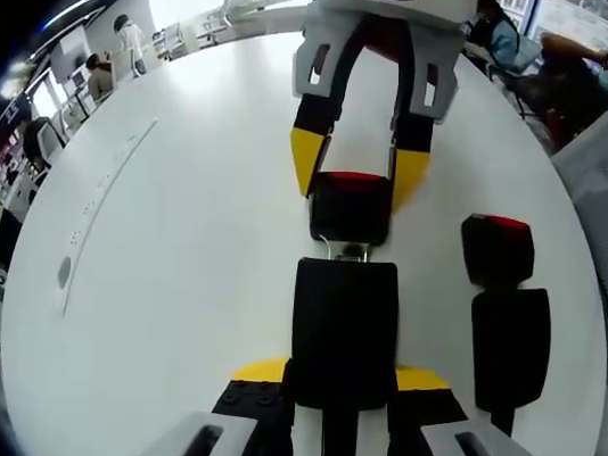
**Question:** is point <317, 318> behind point <287, 189> depth-wise
(Y/N)
**Answer:** N

**Question:** What is the distance between the camera and point <288, 318>?
**Answer:** 13.3cm

**Question:** Ranking point <153, 257> and point <221, 345> by distance from the camera, which comes out farther?
**Answer:** point <153, 257>

